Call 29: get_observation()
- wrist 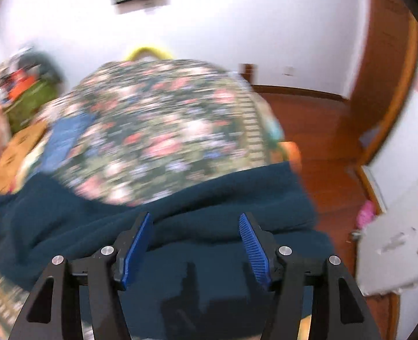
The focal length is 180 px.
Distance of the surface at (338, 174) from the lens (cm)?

Approximately 99.7 cm.

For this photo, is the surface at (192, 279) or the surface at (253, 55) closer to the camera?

The surface at (192, 279).

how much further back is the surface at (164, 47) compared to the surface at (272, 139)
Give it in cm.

Approximately 79.7 cm.

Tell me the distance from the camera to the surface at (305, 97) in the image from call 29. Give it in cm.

Approximately 159.9 cm.

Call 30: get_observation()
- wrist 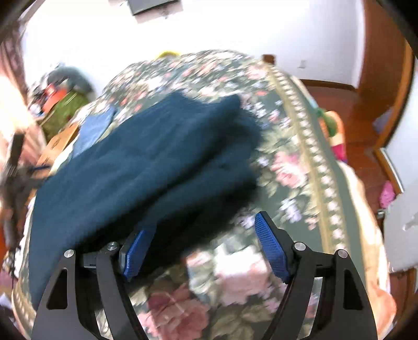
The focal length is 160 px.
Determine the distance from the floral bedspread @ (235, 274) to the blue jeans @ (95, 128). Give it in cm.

Approximately 56.9 cm.

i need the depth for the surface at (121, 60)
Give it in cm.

Approximately 106.3 cm.

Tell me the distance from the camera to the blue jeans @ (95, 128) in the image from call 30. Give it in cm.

Approximately 44.5 cm.

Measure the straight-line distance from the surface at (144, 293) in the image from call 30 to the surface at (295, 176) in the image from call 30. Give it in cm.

Approximately 22.1 cm.

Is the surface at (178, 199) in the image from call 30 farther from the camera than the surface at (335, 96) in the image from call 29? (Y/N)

N.

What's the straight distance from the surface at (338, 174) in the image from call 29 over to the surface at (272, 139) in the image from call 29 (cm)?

Approximately 98.9 cm.

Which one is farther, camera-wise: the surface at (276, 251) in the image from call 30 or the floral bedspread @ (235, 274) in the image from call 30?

The floral bedspread @ (235, 274) in the image from call 30.

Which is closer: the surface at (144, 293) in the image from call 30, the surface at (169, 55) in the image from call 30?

The surface at (144, 293) in the image from call 30.

